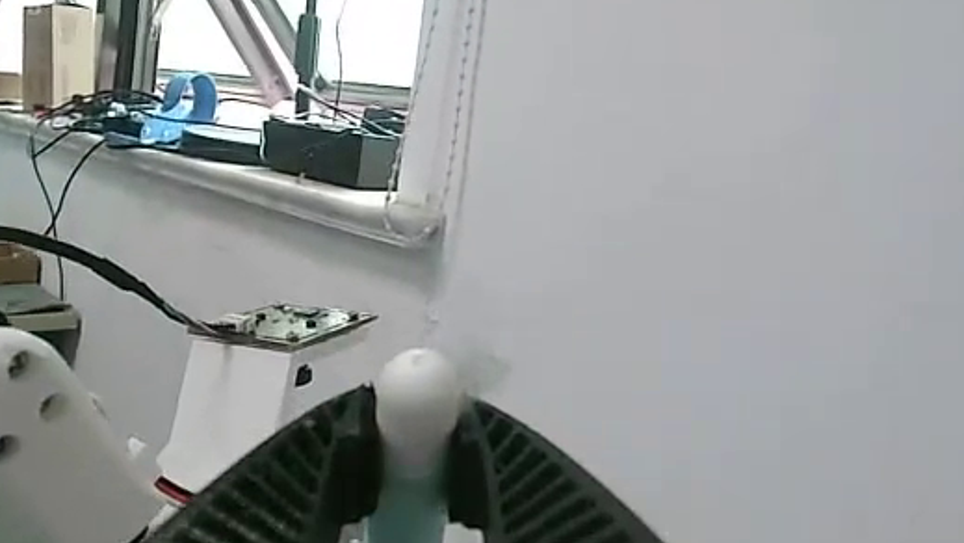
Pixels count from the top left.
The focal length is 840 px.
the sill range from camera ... 83.3 cm.
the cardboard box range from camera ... 117.7 cm.
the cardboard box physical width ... 10.1 cm.
